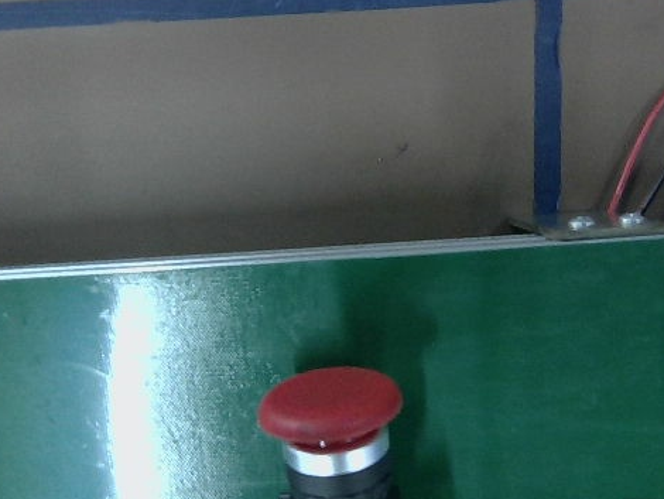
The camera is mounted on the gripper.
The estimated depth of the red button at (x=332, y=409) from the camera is 17.2 cm.
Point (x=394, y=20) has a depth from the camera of 25.0 cm.
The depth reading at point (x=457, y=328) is 19.2 cm.
